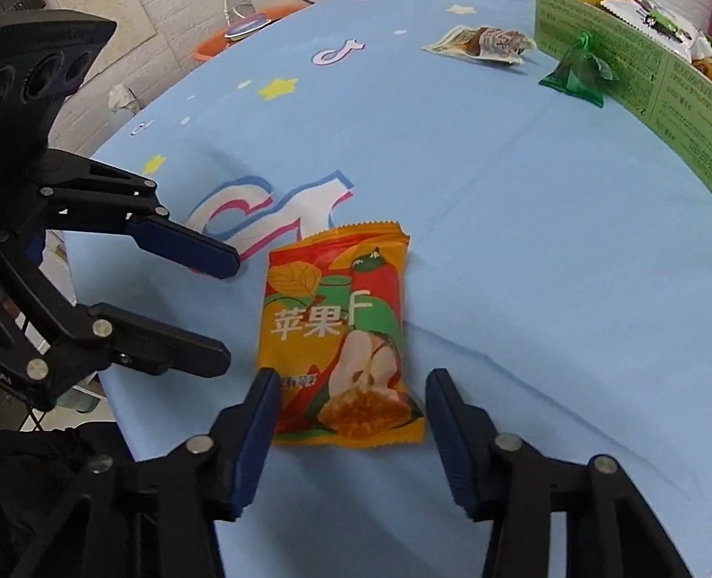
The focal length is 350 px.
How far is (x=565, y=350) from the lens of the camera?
4.82 inches

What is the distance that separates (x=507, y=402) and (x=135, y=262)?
0.759ft

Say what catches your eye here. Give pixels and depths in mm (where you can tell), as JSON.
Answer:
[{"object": "green box", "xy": [666, 103]}, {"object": "orange apple-crisp packet", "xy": [335, 335], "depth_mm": 125}]

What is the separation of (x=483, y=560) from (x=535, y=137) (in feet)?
0.731

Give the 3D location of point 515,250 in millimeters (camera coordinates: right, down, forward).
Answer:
(74, -18, 149)

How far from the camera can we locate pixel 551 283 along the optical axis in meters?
0.137

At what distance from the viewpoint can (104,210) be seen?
0.130 m

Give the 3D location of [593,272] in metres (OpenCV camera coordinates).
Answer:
(0.110, -0.007, 0.135)

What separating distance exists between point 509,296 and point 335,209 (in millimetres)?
99

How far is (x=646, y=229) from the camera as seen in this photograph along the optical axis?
13.7 cm

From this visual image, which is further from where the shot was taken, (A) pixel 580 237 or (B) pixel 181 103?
(B) pixel 181 103

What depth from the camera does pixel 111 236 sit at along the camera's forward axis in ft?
0.733

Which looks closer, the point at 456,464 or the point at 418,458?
the point at 456,464

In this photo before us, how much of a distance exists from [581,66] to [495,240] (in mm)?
168

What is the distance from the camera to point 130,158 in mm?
280

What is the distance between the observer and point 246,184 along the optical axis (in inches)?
8.25

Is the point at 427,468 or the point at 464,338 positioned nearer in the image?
the point at 427,468

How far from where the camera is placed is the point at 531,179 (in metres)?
0.166
